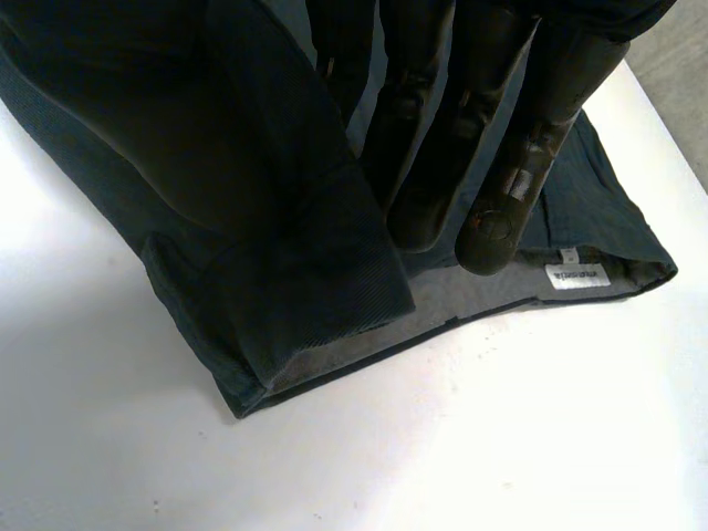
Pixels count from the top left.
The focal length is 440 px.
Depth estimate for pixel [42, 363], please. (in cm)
12.1 centimetres.
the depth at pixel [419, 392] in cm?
18.8 centimetres.
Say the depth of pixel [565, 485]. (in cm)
21.3 centimetres.
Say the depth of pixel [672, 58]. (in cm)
59.8 centimetres.
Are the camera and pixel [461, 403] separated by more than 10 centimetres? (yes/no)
Yes.
